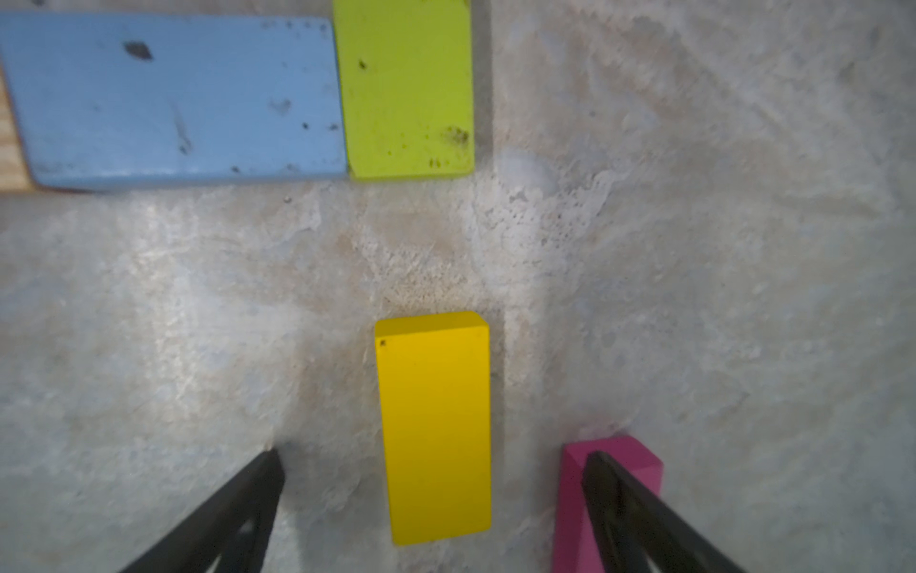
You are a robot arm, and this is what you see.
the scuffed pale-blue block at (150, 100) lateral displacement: Left 0.06m.
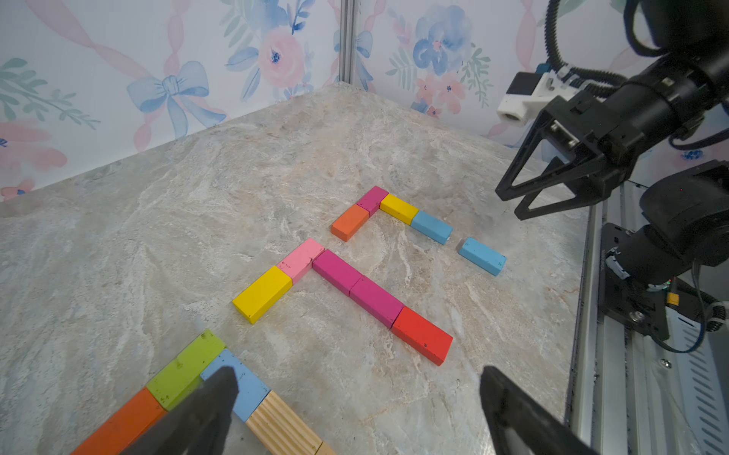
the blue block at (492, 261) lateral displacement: Right 0.18m.
